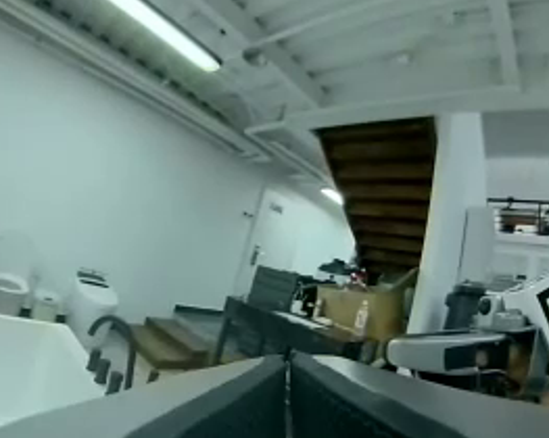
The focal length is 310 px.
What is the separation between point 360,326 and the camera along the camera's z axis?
6.727 feet

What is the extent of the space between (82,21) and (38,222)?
2107 millimetres

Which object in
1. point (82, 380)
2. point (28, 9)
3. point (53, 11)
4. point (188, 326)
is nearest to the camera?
point (82, 380)

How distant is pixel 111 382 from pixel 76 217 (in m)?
2.525

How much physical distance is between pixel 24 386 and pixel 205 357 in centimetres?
193.7

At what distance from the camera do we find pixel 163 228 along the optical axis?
3706 millimetres

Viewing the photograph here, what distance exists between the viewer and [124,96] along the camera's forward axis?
10.383 ft

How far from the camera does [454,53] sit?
77.98 inches

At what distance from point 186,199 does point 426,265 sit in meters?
2.890

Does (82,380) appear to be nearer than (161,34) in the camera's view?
Yes

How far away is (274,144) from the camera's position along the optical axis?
3872mm

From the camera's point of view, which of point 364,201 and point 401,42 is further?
point 364,201

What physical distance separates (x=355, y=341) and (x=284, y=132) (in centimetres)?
277.3

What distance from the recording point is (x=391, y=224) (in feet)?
12.464

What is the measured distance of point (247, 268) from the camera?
4.733m

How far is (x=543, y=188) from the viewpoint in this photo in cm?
623.4

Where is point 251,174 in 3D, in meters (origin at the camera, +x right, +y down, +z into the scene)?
(-0.349, -0.681, 4.727)

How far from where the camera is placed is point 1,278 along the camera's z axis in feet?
7.024

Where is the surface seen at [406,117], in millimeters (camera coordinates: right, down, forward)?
(1164, -887, 2579)

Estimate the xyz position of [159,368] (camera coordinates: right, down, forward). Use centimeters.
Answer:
(-101.1, 133.4, 258.3)

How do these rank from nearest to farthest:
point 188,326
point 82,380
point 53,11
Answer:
point 82,380 → point 53,11 → point 188,326

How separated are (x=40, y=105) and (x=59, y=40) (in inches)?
25.94
